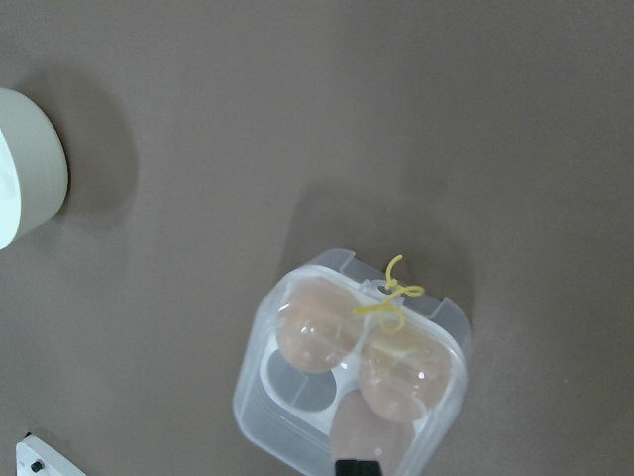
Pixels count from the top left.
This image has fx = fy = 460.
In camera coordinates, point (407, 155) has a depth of 224 mm.
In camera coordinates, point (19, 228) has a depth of 311 mm.
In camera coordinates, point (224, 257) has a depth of 297 mm.
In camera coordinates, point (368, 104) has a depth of 225 mm.
